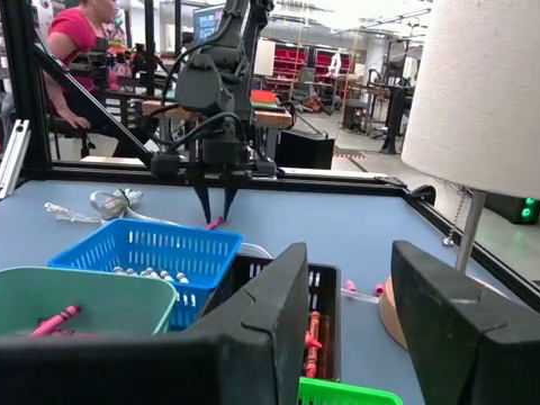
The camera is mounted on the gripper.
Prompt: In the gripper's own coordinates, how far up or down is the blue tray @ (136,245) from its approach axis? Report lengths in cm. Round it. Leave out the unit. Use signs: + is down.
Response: 14

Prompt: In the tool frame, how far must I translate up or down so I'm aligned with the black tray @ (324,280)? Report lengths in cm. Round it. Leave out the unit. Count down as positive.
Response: 15

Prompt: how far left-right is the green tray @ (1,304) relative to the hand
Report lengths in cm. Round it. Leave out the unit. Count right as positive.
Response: -27

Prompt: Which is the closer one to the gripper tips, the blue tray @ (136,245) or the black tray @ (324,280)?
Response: black tray

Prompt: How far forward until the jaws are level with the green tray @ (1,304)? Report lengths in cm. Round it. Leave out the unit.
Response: 15

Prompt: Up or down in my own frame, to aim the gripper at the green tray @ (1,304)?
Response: down

